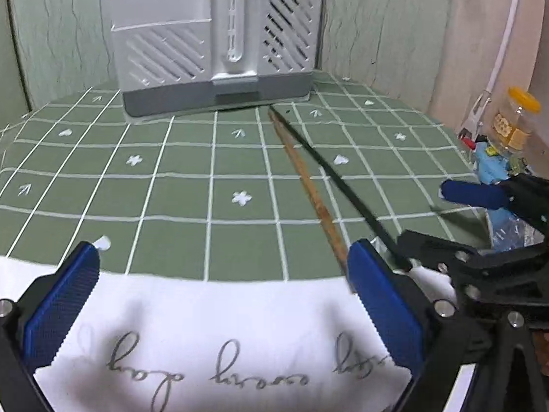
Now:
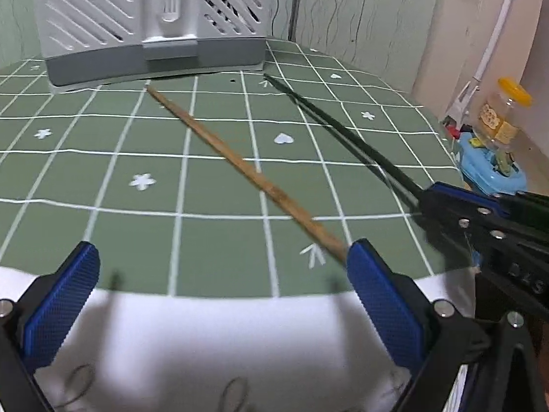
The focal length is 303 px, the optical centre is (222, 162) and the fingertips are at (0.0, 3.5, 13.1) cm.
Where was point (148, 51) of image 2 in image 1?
[217, 87]
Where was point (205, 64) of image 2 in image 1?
[263, 97]
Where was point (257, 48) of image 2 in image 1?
[305, 82]
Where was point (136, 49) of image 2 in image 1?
[206, 85]
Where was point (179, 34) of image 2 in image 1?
[241, 71]
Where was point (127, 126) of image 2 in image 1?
[213, 153]
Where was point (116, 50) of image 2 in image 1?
[189, 86]
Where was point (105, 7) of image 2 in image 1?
[179, 47]
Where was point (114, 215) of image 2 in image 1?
[224, 225]
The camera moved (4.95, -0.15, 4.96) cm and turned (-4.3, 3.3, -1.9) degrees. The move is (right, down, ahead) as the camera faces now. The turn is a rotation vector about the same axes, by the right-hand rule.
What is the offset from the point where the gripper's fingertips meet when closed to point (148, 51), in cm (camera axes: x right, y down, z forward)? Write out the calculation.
In image 1: (217, 87)
Lens distortion: too large to triangulate
Estimated depth ≈ 27.4 cm
Right of the camera ≈ -7.2 cm
Down from the camera ≈ -10.8 cm
Offset = (right, down, depth) - fingertips = (-7.2, -10.8, 27.4) - (0.0, 3.5, 13.1) = (-7.2, -14.3, 14.3) cm
Would the fingertips close on that exact spot? no
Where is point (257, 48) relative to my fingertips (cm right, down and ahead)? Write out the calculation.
In image 1: (305, 82)
Lens distortion: too large to triangulate
Estimated depth ≈ 31.3 cm
Right of the camera ≈ 3.9 cm
Down from the camera ≈ -12.5 cm
Offset = (right, down, depth) - fingertips = (3.9, -12.5, 31.3) - (0.0, 3.5, 13.1) = (3.9, -16.0, 18.2) cm
Would the fingertips close on that exact spot? no
